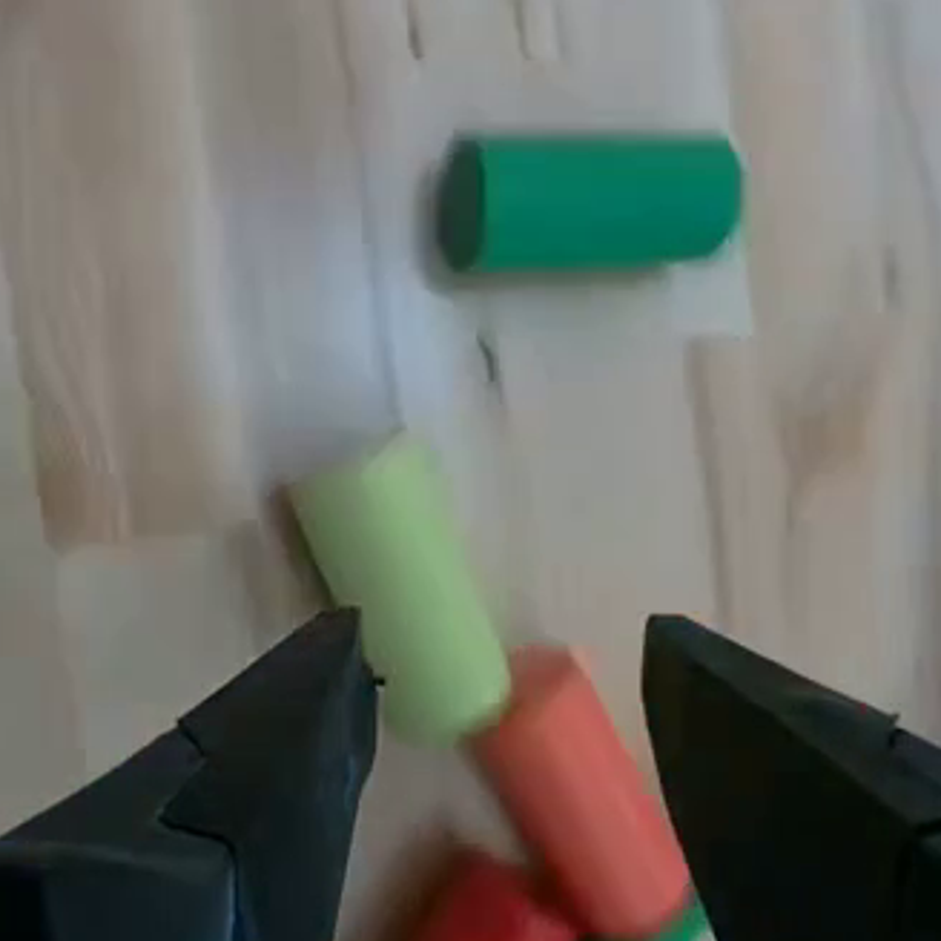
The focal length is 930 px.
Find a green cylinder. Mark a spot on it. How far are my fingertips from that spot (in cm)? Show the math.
Where the fingertips would meet: pixel (512, 648), depth ≈ 10.9 cm
Green cylinder: pixel (595, 202), depth ≈ 19.3 cm
Forward = object depth − fingertip depth = 19.3 − 10.9 = 8.4 cm
Right of the fingertips ≈ 2.5 cm
Down from the fingertips ≈ -7.8 cm
Straight-line distance = √(forward² + right² + down²) = √(8.4² + 2.5² + (-7.8)²) = 11.7 cm
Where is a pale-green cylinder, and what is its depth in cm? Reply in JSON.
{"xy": [400, 589], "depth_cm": 18.4}
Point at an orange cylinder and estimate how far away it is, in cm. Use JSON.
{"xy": [580, 790], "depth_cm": 19.8}
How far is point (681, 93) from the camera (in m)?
0.229
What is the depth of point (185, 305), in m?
0.197
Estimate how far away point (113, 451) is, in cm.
19.4
